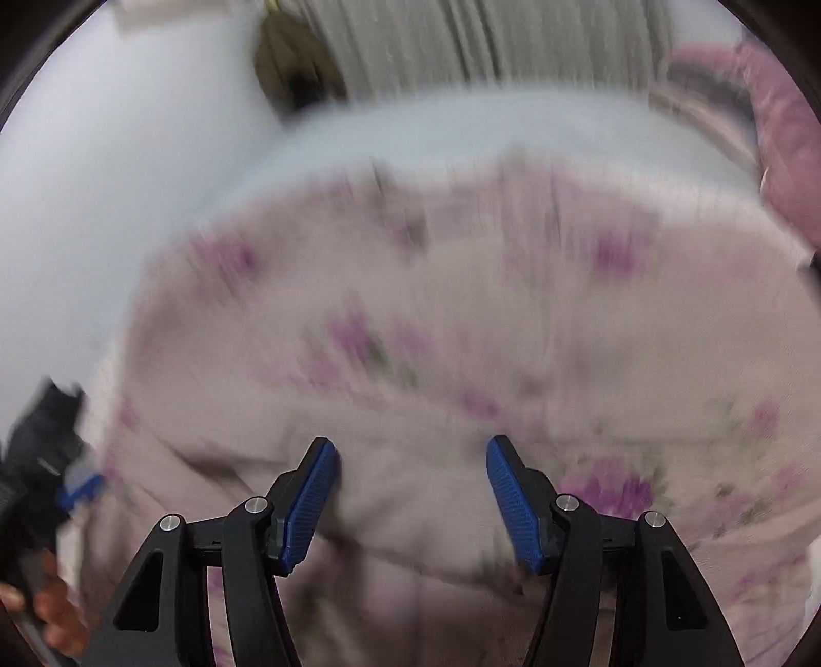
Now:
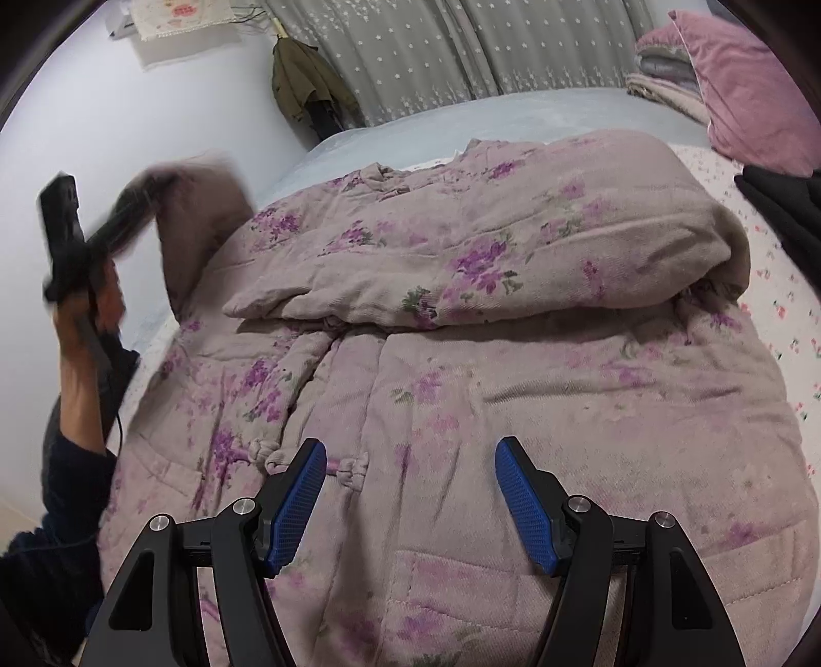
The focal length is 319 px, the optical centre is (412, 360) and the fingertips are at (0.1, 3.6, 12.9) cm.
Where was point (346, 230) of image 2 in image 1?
[335, 316]
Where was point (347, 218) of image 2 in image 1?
[334, 280]
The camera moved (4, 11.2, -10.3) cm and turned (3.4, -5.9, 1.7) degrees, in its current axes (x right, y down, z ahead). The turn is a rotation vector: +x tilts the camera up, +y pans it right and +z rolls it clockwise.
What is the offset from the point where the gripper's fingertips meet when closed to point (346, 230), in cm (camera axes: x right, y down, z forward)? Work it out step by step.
In image 1: (335, 316)
Lens distortion: too large to triangulate
Depth ≈ 26.8 cm
Right of the camera ≈ -6.0 cm
Down from the camera ≈ -11.9 cm
Offset = (right, down, depth) - fingertips = (-6.0, -11.9, 26.8) - (0.1, 3.6, 12.9) = (-6.1, -15.5, 13.9) cm
Would closing now pinch that exact spot? no
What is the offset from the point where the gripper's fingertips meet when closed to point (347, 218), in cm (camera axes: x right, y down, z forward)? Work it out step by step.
In image 1: (334, 280)
Lens distortion: too large to triangulate
Depth ≈ 29.3 cm
Right of the camera ≈ -6.5 cm
Down from the camera ≈ -14.3 cm
Offset = (right, down, depth) - fingertips = (-6.5, -14.3, 29.3) - (0.1, 3.6, 12.9) = (-6.6, -17.9, 16.4) cm
Would closing now pinch that exact spot? no
